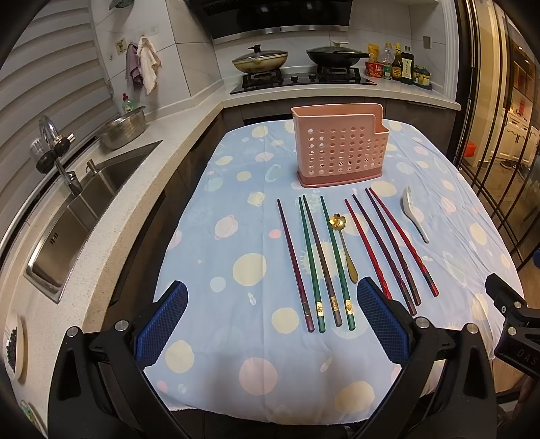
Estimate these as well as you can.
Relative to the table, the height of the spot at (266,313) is 0 millimetres.
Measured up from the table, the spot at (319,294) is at 0 millimetres.
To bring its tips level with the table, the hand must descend 142 millimetres.
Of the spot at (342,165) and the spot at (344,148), the spot at (344,148) is higher.
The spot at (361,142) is 87 millimetres above the table.
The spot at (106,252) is 61 millimetres above the table.
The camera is 260 millimetres above the table.
